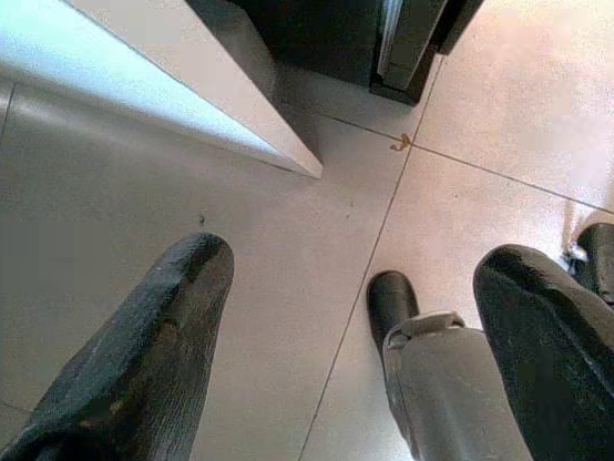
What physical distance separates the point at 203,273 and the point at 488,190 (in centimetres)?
58.9

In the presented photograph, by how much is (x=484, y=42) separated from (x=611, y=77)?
17.0cm

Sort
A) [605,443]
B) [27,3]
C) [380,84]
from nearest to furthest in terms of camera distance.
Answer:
[605,443]
[27,3]
[380,84]

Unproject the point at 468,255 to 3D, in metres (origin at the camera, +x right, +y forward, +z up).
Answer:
(0.224, 0.618, -0.035)

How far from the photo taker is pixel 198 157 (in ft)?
2.12

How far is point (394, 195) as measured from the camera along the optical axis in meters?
0.62

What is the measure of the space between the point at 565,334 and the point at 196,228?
623mm

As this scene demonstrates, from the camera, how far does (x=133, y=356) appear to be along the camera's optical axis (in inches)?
2.45

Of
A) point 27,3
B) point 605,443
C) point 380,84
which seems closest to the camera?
point 605,443

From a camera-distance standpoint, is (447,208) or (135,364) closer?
(135,364)

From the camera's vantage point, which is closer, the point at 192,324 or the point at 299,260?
the point at 192,324

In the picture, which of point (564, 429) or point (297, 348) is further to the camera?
point (297, 348)

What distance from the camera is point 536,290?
76 mm

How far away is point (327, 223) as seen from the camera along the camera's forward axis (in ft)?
2.09

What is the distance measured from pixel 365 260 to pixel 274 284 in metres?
0.13

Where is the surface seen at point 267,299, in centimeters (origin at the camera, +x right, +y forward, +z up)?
(-5.6, 65.1, -10.0)

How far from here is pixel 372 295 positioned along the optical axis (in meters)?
0.63

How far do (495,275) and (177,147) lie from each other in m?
0.61

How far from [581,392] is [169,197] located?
2.119 feet

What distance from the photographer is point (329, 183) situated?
63.2 centimetres

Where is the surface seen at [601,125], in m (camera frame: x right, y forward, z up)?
(0.390, 0.581, 0.139)

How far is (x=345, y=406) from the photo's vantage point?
0.65 metres

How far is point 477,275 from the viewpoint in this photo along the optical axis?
0.10 metres
